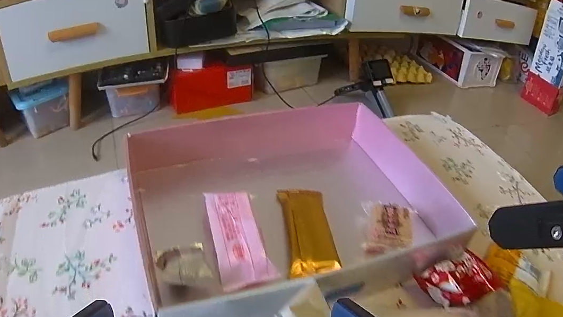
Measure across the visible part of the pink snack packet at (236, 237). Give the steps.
Physical span ≈ 3.4 cm
Endpoints: (214, 243), (259, 231)
Apparent span = sqrt((259 - 214)^2 + (243 - 231)^2) = 47 px
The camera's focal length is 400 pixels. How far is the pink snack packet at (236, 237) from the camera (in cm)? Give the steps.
Depth = focal length * physical span / apparent span = 400 * 3.4 / 47 = 28.9 cm
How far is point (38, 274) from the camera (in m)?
0.300
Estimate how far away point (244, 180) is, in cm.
37.7
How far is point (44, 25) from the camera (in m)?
0.796
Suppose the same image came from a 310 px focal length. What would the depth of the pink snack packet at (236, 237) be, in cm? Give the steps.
Depth = focal length * physical span / apparent span = 310 * 3.4 / 47 = 22.4 cm
